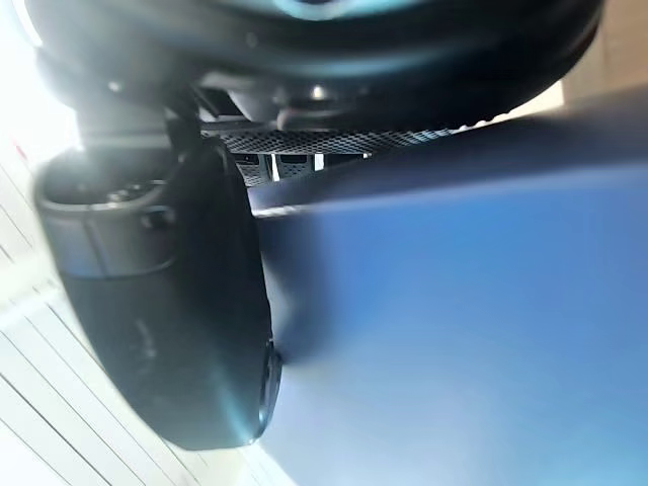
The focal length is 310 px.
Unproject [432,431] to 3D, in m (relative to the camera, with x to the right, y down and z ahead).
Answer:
(0.028, 0.050, 0.083)

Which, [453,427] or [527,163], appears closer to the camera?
[527,163]

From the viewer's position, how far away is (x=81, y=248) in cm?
4.6

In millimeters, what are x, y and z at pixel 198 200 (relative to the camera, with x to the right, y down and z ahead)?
(-21, -7, 51)

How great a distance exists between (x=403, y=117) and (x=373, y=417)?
0.253 feet

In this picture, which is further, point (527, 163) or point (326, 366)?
point (326, 366)

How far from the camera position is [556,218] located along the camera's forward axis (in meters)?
0.041

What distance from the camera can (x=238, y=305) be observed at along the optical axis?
6.4cm

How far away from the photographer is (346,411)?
8.9 cm

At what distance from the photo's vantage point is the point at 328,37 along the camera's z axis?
0.045 m

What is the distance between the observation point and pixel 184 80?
0.049 m

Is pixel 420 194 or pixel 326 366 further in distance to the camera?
pixel 326 366

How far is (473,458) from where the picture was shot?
8.3cm

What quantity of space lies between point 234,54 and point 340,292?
0.047m

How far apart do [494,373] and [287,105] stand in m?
0.064

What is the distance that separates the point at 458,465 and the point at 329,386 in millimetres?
43

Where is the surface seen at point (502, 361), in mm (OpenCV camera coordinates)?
(32, 21, 56)

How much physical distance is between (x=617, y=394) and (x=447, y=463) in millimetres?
57

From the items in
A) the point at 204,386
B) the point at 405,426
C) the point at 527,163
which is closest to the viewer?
the point at 527,163

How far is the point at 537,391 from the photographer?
0.060m

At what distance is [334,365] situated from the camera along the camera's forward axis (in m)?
0.080

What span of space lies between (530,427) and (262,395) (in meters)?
0.063

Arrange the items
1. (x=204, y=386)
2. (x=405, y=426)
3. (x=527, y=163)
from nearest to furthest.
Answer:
(x=527, y=163) → (x=204, y=386) → (x=405, y=426)
